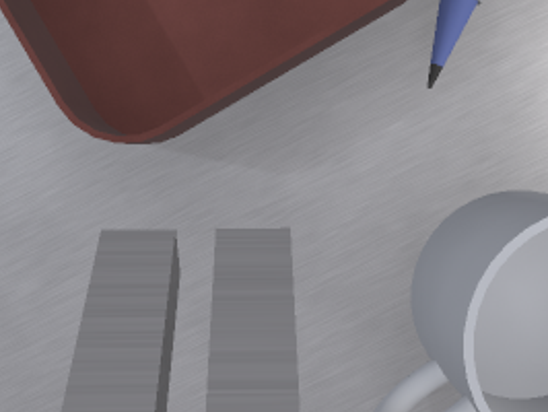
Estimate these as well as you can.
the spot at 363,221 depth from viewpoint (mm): 307
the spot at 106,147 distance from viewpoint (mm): 302
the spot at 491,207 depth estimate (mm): 280
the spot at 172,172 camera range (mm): 303
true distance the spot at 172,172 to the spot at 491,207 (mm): 124
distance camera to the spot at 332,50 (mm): 301
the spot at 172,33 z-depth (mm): 296
